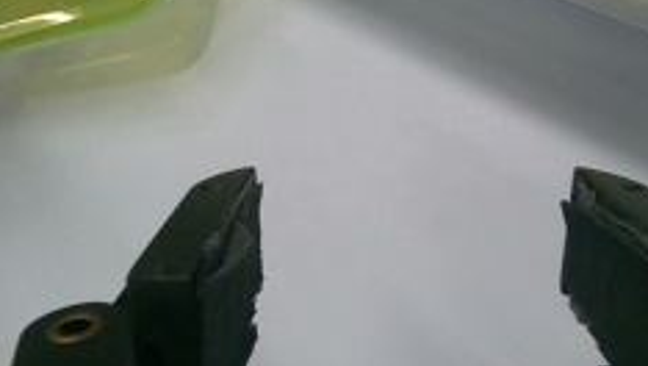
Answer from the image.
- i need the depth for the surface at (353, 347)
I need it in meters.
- 0.205 meters.
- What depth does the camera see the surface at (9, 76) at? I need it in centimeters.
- 37.4 centimeters.
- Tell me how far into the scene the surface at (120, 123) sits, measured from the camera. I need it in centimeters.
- 31.1 centimeters.
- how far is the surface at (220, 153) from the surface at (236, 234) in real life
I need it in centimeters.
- 19.1 centimeters.
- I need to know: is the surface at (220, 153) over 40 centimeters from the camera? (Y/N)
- N.
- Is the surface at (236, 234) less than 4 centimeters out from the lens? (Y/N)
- N.
